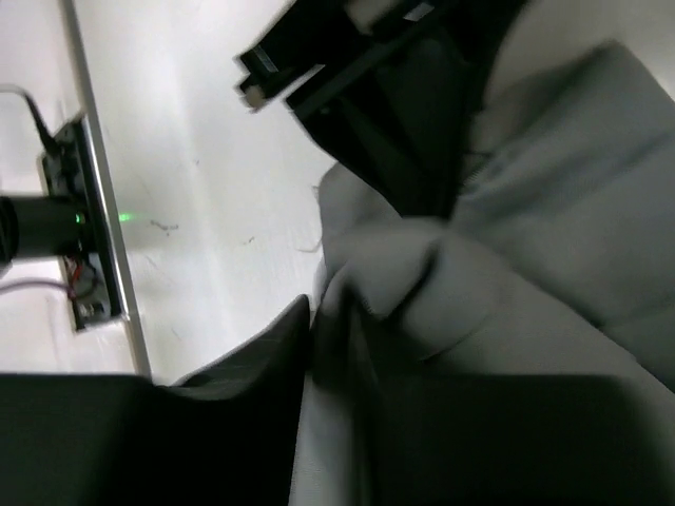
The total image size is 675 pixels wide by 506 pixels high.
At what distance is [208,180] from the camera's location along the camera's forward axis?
12.02 inches

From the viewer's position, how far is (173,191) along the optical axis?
33.2 centimetres

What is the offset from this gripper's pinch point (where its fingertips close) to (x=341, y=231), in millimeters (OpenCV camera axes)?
(3, -29, 66)

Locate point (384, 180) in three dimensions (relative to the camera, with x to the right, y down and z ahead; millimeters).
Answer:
(15, -28, 169)

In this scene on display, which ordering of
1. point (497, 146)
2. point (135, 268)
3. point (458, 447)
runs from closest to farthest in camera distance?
point (458, 447)
point (497, 146)
point (135, 268)

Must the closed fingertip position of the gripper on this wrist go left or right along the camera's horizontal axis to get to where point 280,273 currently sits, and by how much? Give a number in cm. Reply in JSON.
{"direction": "left", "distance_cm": 3.8}

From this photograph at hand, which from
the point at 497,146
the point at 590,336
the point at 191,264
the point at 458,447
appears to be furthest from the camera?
the point at 191,264

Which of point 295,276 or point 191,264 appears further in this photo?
point 191,264

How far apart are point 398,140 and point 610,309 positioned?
0.318ft

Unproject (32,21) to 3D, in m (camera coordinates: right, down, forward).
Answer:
(-0.335, -0.243, 0.436)

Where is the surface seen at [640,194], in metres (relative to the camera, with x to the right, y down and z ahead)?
(0.100, -0.019, 0.139)

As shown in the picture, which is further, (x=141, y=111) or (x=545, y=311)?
(x=141, y=111)

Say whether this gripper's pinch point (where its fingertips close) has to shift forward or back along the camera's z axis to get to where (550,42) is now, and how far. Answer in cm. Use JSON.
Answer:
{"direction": "forward", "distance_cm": 2.1}

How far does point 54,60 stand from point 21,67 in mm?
88

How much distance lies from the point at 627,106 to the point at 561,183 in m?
0.033

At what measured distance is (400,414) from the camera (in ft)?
0.107

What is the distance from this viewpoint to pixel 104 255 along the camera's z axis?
0.392m

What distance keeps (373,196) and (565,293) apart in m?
0.094

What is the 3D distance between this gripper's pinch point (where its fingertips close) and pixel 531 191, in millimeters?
88

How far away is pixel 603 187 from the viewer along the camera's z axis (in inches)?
5.68

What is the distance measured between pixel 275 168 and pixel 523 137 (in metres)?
0.156

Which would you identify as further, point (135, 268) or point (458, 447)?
point (135, 268)

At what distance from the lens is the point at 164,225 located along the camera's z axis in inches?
13.52

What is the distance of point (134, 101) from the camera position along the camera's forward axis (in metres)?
0.354

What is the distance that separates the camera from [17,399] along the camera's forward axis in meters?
0.033

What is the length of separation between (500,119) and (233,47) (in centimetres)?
19.6

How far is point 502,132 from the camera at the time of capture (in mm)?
165
